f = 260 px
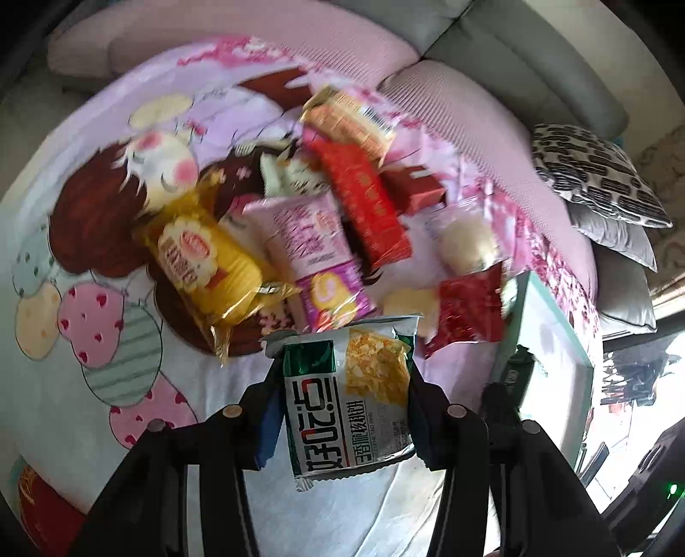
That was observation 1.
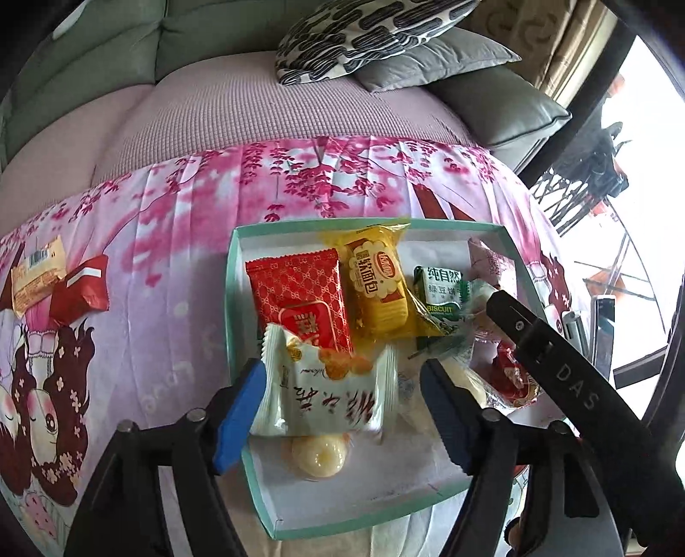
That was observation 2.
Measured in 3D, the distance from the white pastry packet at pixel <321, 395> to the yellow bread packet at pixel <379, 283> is 0.082 metres.
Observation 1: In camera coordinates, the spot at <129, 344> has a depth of 0.131 metres.
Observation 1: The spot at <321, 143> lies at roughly 0.196 metres from the camera.
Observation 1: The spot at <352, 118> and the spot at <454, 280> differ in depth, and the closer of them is the spot at <454, 280>.
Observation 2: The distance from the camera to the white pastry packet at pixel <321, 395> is 0.142 metres.
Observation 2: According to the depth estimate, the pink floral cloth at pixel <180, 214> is 0.226 metres from the camera.
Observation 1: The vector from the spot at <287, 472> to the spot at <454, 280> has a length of 0.180 metres.
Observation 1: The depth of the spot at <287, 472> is 0.148 metres.
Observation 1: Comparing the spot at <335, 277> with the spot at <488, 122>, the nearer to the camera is the spot at <335, 277>.
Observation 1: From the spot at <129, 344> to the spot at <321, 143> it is 0.213 metres.
